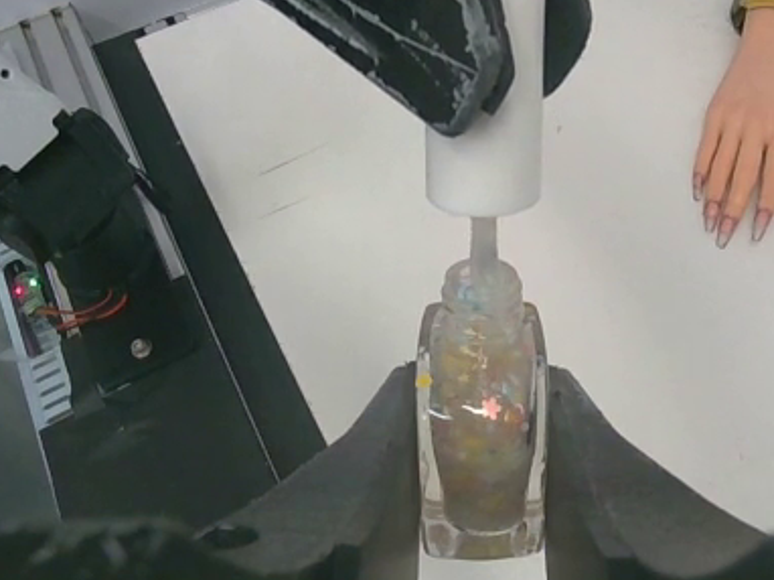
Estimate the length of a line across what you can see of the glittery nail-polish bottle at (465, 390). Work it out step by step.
True size ≈ 2.0 cm
Edges: (418, 390), (546, 390)
Apparent size = 546 − 418 = 128 px
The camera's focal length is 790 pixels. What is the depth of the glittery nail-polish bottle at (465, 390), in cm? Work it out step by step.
Depth = focal length × true size ÷ apparent size = 790 × 2.0 ÷ 128 = 12.3 cm
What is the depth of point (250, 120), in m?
0.663
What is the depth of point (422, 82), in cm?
9.7
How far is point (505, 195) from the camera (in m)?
0.107
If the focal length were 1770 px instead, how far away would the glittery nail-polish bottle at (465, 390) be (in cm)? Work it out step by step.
Depth = focal length × true size ÷ apparent size = 1770 × 2.0 ÷ 128 = 27.7 cm
